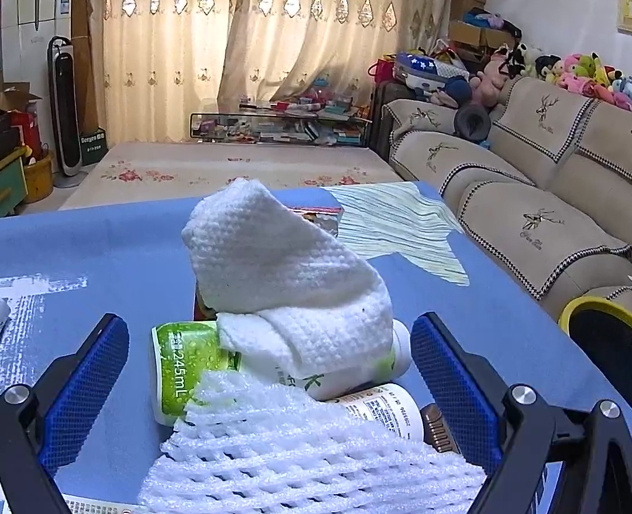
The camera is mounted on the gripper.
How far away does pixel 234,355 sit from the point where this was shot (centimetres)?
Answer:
The camera is 16.2cm from pixel 234,355.
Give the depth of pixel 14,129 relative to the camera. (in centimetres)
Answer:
About 139.0cm from the camera.
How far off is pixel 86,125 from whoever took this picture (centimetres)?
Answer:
I'd estimate 211.0cm.
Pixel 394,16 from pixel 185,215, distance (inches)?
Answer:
roughly 111.8in
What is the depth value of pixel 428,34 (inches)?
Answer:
It's about 96.0in away.
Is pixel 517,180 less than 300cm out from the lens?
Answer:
yes
